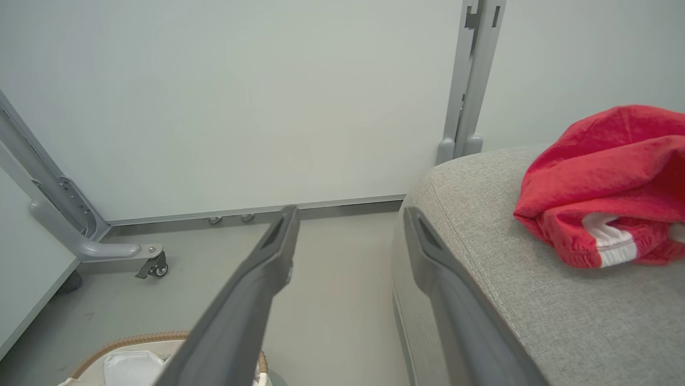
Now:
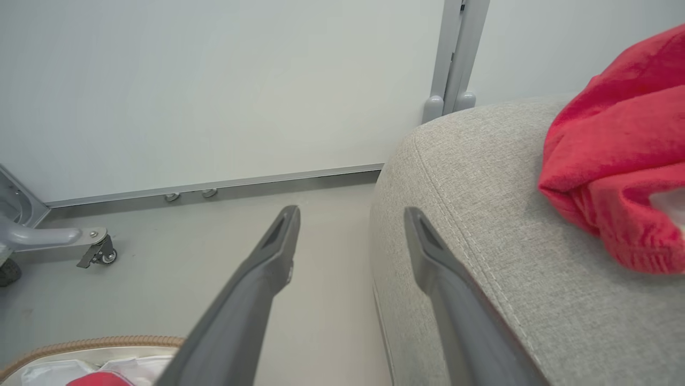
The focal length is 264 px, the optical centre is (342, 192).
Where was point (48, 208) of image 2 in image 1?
[109, 226]
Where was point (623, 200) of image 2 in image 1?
[558, 221]
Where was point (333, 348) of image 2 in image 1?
[359, 356]
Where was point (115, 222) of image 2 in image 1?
[164, 240]
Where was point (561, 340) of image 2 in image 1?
[528, 312]
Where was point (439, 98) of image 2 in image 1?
[450, 140]
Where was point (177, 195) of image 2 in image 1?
[220, 218]
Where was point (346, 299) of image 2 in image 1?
[370, 314]
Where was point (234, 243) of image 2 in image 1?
hidden
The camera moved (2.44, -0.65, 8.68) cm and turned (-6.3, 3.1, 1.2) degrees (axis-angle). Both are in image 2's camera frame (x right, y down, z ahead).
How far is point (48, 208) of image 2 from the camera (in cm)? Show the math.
In image 1: (109, 226)
Lens distortion: too large to triangulate
Estimated depth ≈ 62.0 cm
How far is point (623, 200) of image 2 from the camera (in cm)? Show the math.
In image 1: (558, 221)
Lens distortion: too large to triangulate
Estimated depth ≈ 10.8 cm
